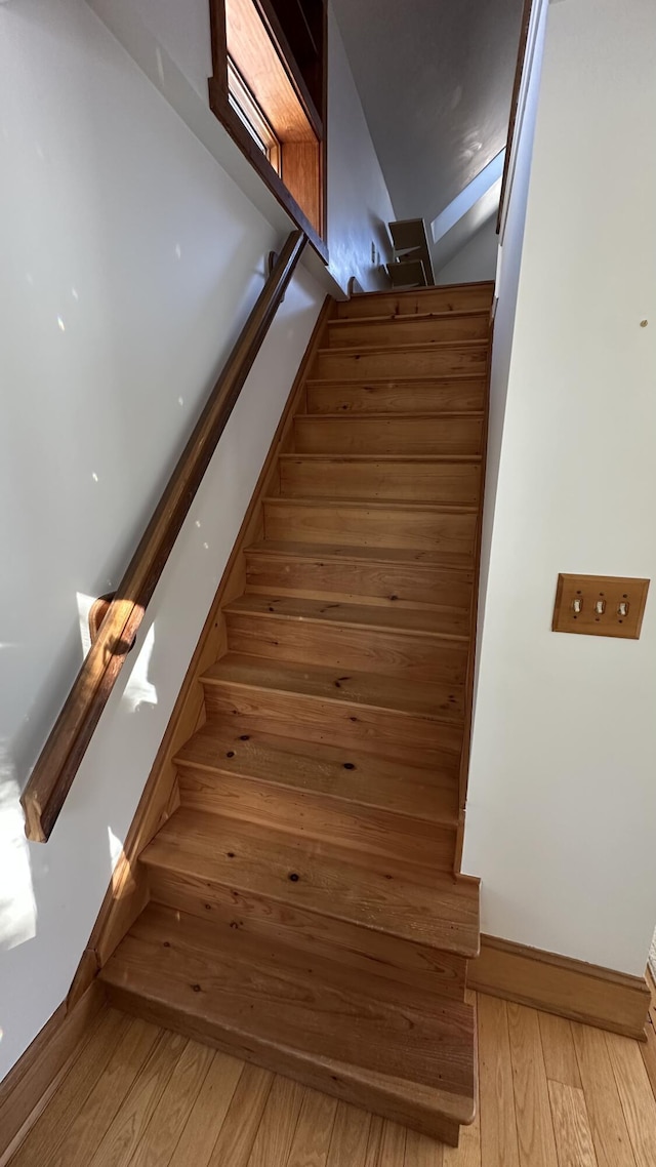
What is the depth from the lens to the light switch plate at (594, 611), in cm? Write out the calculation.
Edge pixels: (554, 600), (645, 610)
Physical size across the view ≈ 17.2 cm
Size in the image = √((645 − 554)² + (610 − 600)²) = 92 px
Focal length ≈ 510 px
Depth = focal length × physical size ÷ size in the image = 510 × 17.2 ÷ 92 = 95.3 cm
